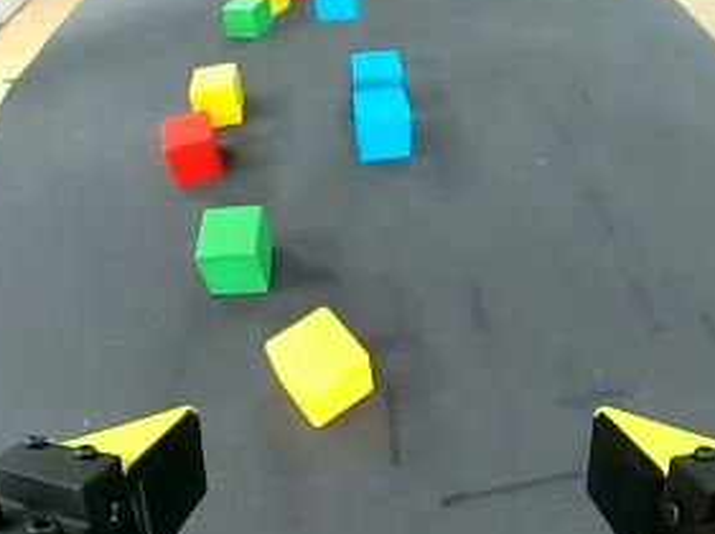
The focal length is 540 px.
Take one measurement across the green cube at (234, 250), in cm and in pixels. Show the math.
Physical size ≈ 4.1 cm
Edge pixels: (234, 207), (234, 293)
Size in pixels = 293 − 207 = 86 px
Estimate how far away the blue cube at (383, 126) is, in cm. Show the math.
Physical size ≈ 4.0 cm
Edge pixels: (380, 91), (386, 159)
Size in pixels = √((386 − 380)² + (159 − 91)²) = 68 px
Depth = focal length × physical size / size in pixels = 540 × 4.0 / 68 = 31.8 cm
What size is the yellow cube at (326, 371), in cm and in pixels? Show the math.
Physical size ≈ 3.9 cm
Edge pixels: (294, 323), (349, 405)
Size in pixels = √((349 − 294)² + (405 − 323)²) = 99 px
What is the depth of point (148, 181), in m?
0.303
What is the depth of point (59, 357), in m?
0.220
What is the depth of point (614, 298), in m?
0.247
